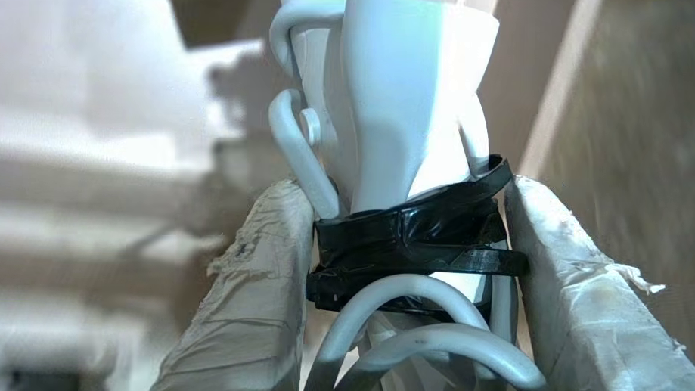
> Of point 126,195 and point 684,32, which is a longer way from the camera?
Point 126,195
> Of point 185,188 and point 16,61, which is a longer way from the camera?
Point 185,188
> Of point 690,324 and point 105,175, which is a longer way from the camera?
Point 105,175
> What depth does the camera see point 9,367 at?
20.1 inches
> how far is point 9,367 from point 105,175 in real life
10.1 inches
